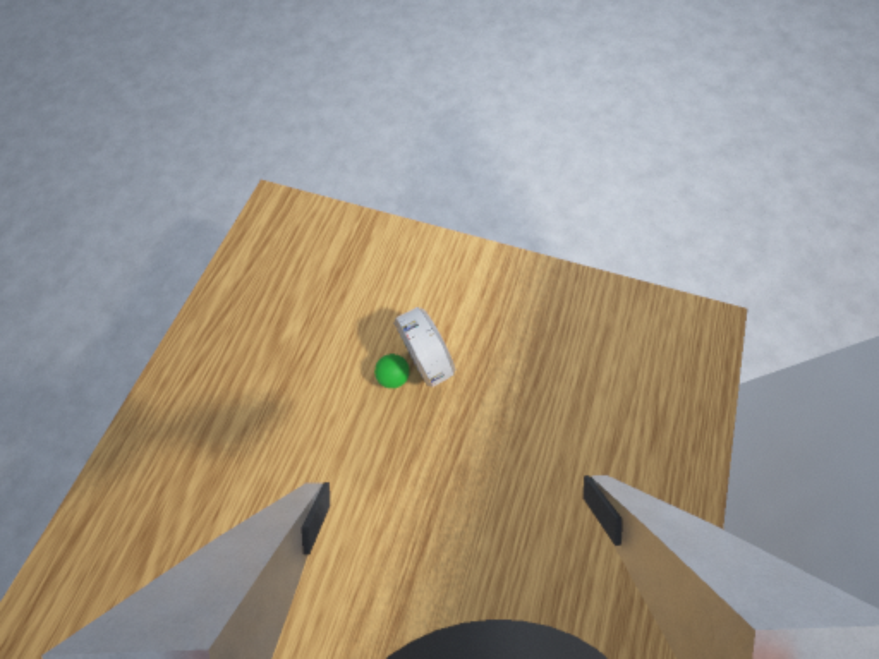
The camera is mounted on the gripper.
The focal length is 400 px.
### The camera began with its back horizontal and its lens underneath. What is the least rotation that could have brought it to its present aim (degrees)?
21 deg

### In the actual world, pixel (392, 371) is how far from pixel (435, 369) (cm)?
5.7 cm

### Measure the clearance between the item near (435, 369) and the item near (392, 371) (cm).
0.7 cm

